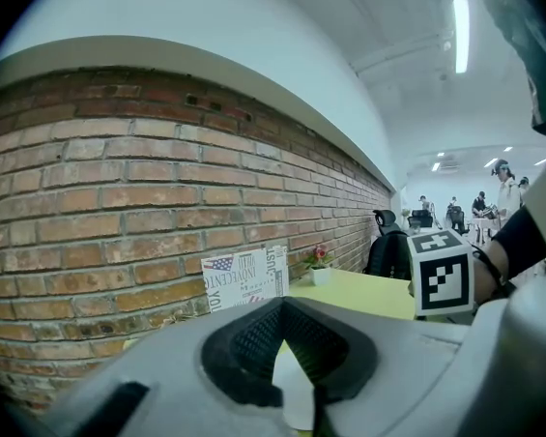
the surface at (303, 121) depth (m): 0.576
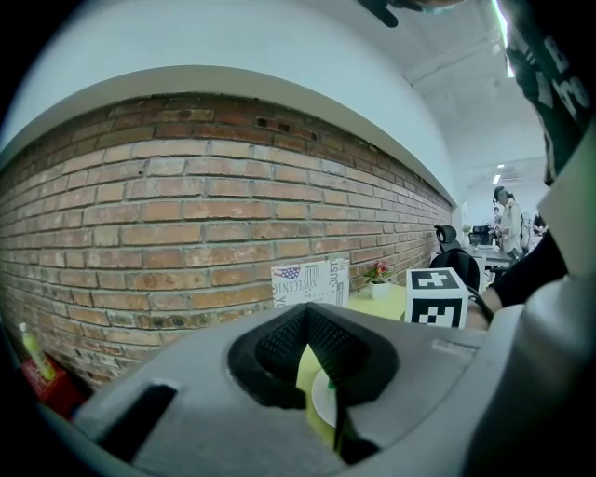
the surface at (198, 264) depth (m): 0.307
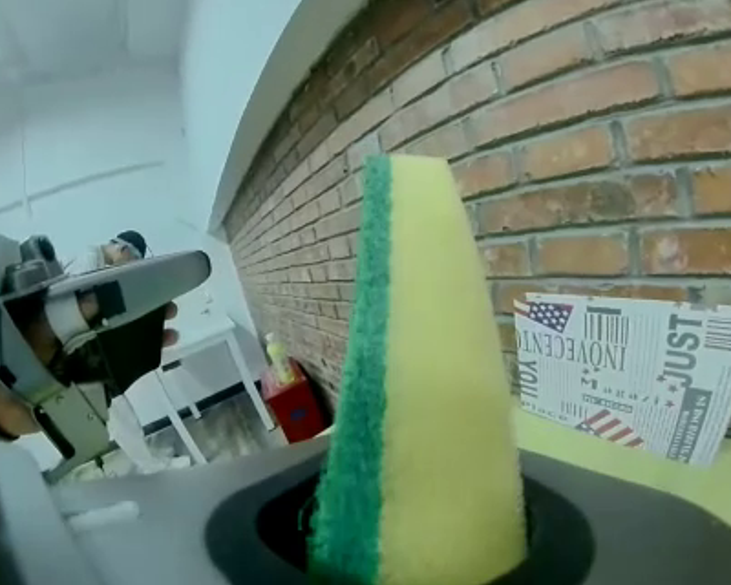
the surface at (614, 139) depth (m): 0.191
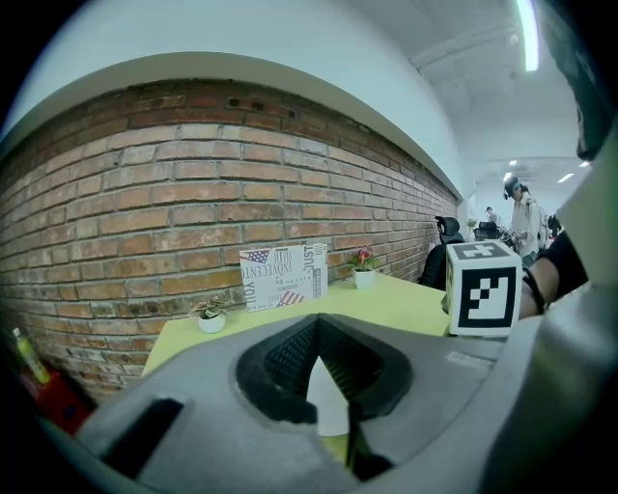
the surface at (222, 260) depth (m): 0.354
